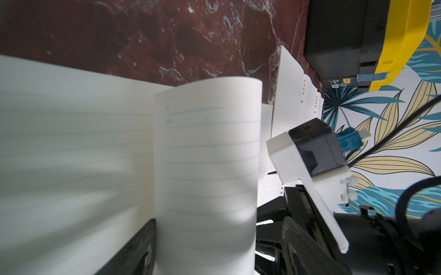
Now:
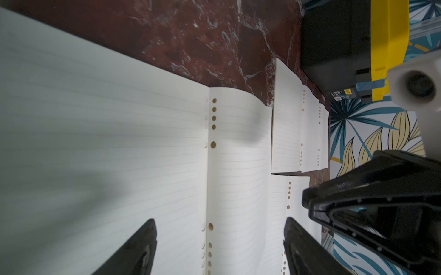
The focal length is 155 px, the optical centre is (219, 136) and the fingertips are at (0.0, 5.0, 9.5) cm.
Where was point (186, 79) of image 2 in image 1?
[178, 87]
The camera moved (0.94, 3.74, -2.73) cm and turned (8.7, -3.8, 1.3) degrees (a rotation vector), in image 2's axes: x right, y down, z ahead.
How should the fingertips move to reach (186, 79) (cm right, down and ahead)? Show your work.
In image 1: (178, 87)
Lens distortion: small
Corrected for the turn = (178, 87) rotated by (-8.7, 3.8, -1.3) degrees = (189, 113)
Shift in y = 113 - 79 = 34 px
Pixels from centre = 113 - 136 = -23 px
Depth = (focal length * move down - pixels from centre * move ahead) / shift = (155 * 3.74 - (-23) * (-2.73)) / 34 = (579.7 - 62.79) / 34 = 516.91 / 34 = 15.2 cm
Right of the camera: about -3.3 cm
Down from the camera: about -5.3 cm
From the fingertips = (right, down, depth) - fingertips = (-3.3, -5.3, 15.2) - (0.0, 5.0, 9.5) = (-3.3, -10.3, 5.7) cm
Would the fingertips close on that exact spot? no
